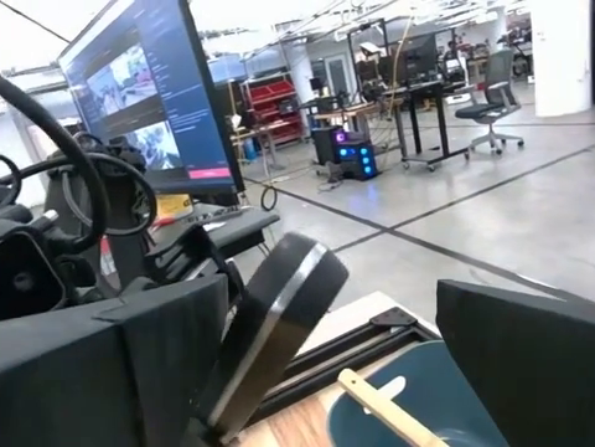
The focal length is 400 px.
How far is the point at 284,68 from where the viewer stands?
5.840m

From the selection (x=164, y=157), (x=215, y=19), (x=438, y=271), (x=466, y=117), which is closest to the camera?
(x=164, y=157)

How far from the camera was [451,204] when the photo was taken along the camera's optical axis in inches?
141.66

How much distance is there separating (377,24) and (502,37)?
1.723m

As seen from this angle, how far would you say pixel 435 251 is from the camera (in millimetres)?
2857

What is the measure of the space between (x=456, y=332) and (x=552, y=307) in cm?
2.8

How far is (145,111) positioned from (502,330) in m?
0.946

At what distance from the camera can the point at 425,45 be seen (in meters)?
4.415

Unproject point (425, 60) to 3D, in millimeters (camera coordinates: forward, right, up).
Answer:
(4465, 1425, 1811)

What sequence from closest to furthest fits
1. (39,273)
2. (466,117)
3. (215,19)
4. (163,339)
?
(163,339) → (39,273) → (466,117) → (215,19)

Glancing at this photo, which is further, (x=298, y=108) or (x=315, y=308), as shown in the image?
(x=298, y=108)

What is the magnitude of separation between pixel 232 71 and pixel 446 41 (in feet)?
9.814

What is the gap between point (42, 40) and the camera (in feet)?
16.402

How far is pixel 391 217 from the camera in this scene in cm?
363.7

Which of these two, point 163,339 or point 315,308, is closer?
point 163,339

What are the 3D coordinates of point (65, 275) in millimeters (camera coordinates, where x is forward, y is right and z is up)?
(194, -113, -25)

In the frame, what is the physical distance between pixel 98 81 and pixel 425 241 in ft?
8.364

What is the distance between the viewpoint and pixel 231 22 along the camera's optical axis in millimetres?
5546

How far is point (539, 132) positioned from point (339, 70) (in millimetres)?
2773

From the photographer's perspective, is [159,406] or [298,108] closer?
[159,406]

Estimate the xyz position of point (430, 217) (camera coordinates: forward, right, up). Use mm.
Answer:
(3447, 1141, 47)

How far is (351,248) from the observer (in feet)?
10.679

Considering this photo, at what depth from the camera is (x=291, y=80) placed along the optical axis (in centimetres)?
587.7
